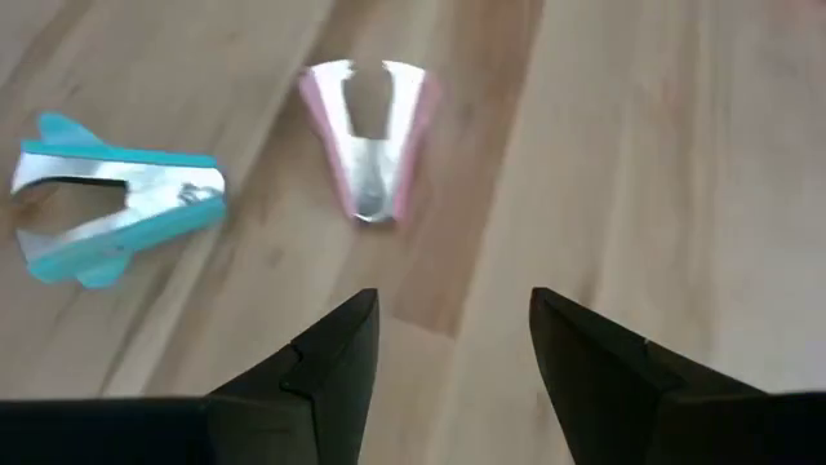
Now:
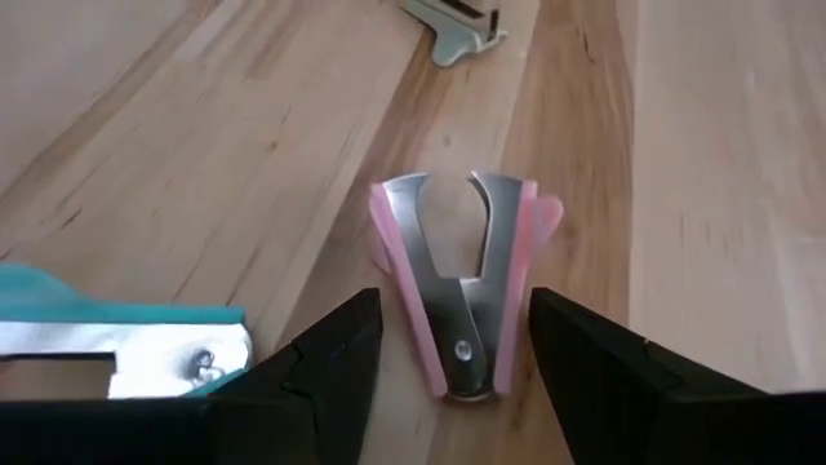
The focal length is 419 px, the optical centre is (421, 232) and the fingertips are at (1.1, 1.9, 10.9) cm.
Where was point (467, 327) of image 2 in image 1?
[375, 173]
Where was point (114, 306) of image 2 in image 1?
[127, 151]
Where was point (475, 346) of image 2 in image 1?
[380, 187]
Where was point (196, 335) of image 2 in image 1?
[183, 173]
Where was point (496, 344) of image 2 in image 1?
[394, 185]
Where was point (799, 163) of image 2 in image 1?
[668, 76]
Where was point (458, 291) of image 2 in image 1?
[368, 147]
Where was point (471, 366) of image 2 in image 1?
[376, 199]
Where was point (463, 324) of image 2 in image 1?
[372, 171]
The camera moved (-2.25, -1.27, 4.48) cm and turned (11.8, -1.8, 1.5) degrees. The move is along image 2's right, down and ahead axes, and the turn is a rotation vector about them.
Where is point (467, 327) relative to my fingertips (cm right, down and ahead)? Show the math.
Match in image 1: (375, 173)
Lens distortion: small
Corrected for the turn = (375, 173) rotated by (-11.8, 1.8, -1.5) degrees = (388, 261)
Disparity in x = 388 - 467 = -79 px
Pixels from centre = 388 - 421 = -33 px
Depth = (focal length × move right - pixels from centre × move ahead) / disparity = (419 × (-2.25) - (-33) × 4.48) / (-79) = (-942.75 - (-147.84)) / (-79) = -794.91 / (-79) = 10.1 cm
Right of the camera = (x - centre x) × depth / focal length = (467 - 421) × 10.1 / 419 = 1.1 cm
Down from the camera = (y - centre y) × depth / focal length = (327 - 232) × 10.1 / 419 = 2.3 cm
From the fingertips = (right, down, depth) - fingertips = (1.1, 2.3, 10.1) - (1.1, 1.9, 10.9) = (0.0, 0.4, -0.8) cm
Is that point where the fingertips would close? yes
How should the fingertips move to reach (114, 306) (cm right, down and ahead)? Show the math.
Match in image 1: (127, 151)
Lens distortion: small
Corrected for the turn = (127, 151) rotated by (-11.8, 1.8, -1.5) degrees = (150, 246)
Disparity in y = 246 - 306 = -60 px
Pixels from centre = 246 - 232 = 14 px
Depth = (focal length × move down - pixels from centre × move ahead) / disparity = (419 × (-1.27) - 14 × 4.48) / (-60) = (-532.13 - 62.72) / (-60) = -594.85 / (-60) = 9.9 cm
Right of the camera = (x - centre x) × depth / focal length = (114 - 421) × 9.9 / 419 = -7.3 cm
Down from the camera = (y - centre y) × depth / focal length = (306 - 232) × 9.9 / 419 = 1.7 cm
From the fingertips = (right, down, depth) - fingertips = (-7.3, 1.7, 9.9) - (1.1, 1.9, 10.9) = (-8.4, -0.2, -1.0) cm
Is that point where the fingertips would close? no
